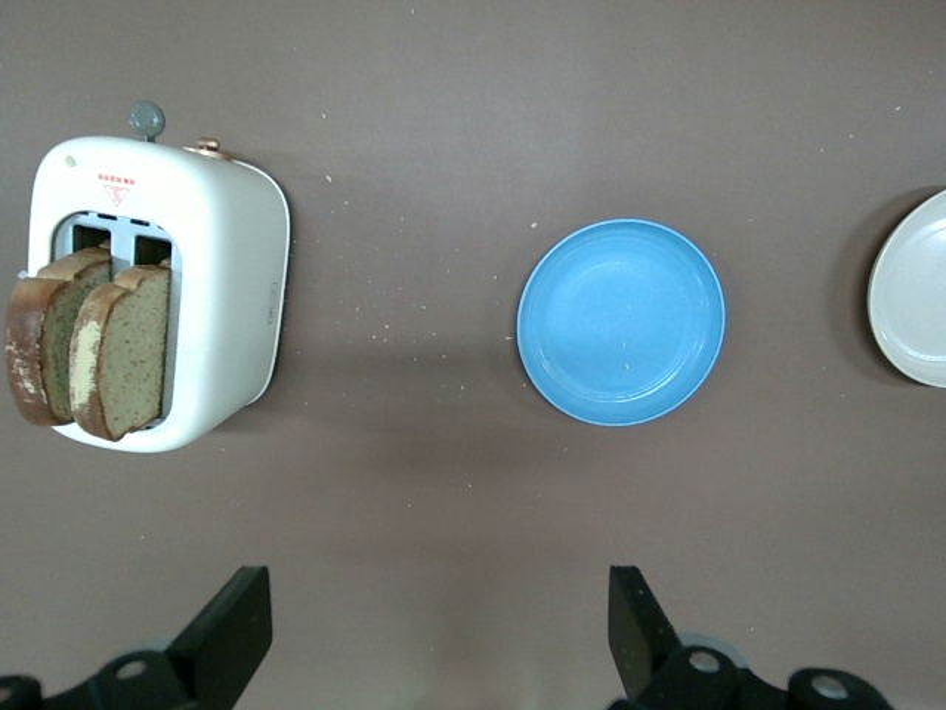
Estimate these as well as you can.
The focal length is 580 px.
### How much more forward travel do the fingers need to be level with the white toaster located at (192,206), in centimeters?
23.2cm

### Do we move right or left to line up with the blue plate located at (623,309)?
right

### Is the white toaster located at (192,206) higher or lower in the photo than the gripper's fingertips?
higher

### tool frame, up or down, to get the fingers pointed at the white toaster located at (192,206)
up

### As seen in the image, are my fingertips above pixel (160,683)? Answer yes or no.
yes

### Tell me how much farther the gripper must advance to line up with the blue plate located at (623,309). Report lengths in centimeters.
40.2cm

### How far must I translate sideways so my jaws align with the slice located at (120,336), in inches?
left 8.3in

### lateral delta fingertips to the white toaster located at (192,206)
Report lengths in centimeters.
left 18.2cm

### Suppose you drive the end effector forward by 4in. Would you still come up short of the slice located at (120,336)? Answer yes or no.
yes

